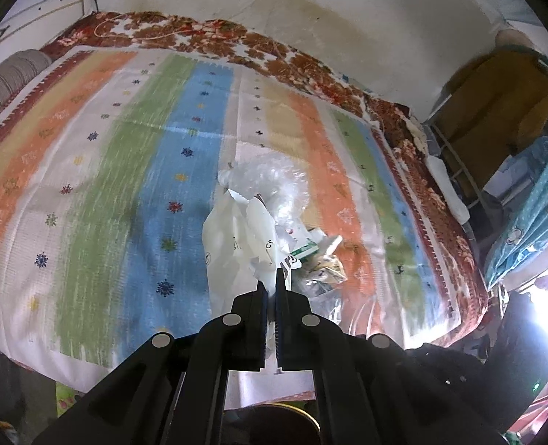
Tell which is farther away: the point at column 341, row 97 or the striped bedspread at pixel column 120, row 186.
point at column 341, row 97
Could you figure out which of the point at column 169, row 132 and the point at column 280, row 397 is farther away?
point at column 169, row 132
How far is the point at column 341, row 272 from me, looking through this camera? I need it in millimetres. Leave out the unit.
355
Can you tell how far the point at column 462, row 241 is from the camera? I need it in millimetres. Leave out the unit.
699
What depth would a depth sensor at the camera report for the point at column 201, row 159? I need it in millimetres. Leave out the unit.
369
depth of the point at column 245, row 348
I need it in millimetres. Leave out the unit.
70
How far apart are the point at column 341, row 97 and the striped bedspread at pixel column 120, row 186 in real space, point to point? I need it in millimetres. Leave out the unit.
937
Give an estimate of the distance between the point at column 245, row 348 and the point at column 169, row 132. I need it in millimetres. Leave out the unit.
413
